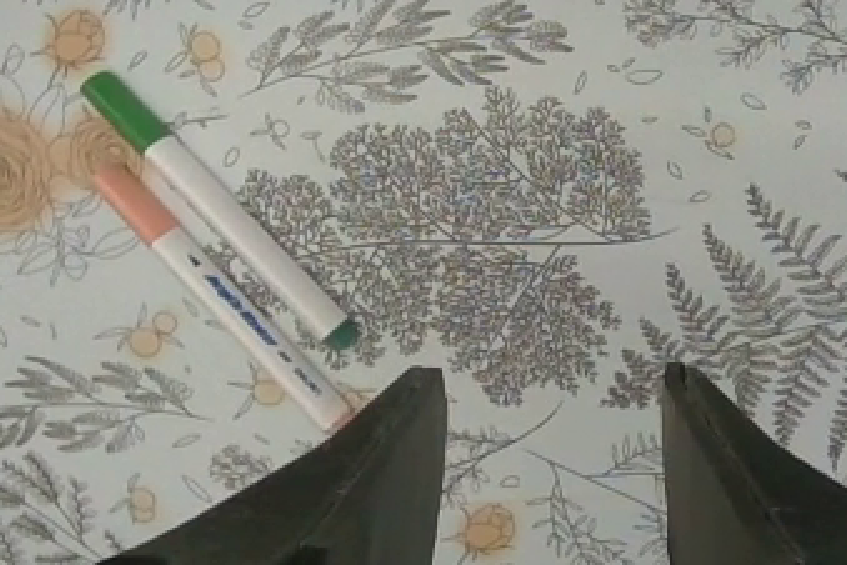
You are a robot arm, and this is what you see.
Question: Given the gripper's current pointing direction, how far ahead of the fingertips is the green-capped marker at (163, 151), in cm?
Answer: 15.6 centimetres

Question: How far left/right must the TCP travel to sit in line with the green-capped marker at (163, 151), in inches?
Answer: 5.2 inches left

